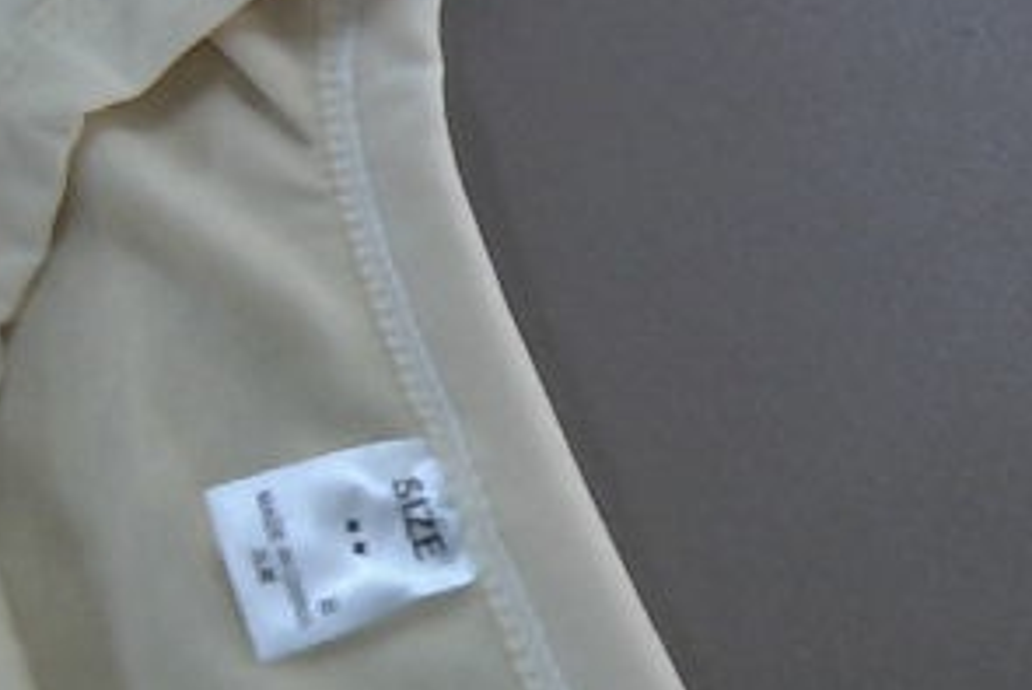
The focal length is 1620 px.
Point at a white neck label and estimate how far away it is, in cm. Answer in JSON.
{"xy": [344, 537], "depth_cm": 18.5}
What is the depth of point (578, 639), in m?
0.182
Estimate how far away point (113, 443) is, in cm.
19.6
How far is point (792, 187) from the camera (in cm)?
21.0
